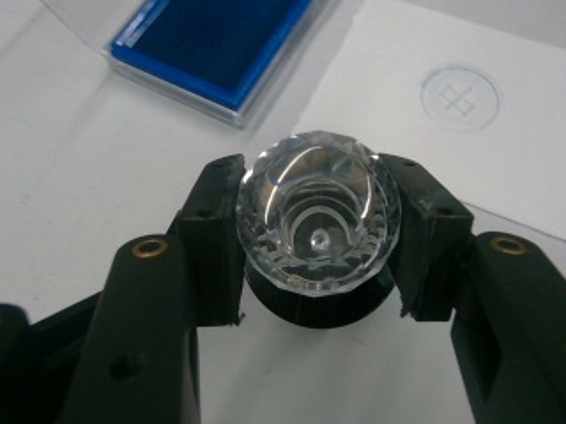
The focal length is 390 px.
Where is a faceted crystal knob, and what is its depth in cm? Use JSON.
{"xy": [317, 195], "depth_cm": 10.1}
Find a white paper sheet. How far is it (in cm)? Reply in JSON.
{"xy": [481, 101], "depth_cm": 19.7}
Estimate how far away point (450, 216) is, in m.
0.081
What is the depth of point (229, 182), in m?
0.098
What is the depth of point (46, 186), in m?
0.197
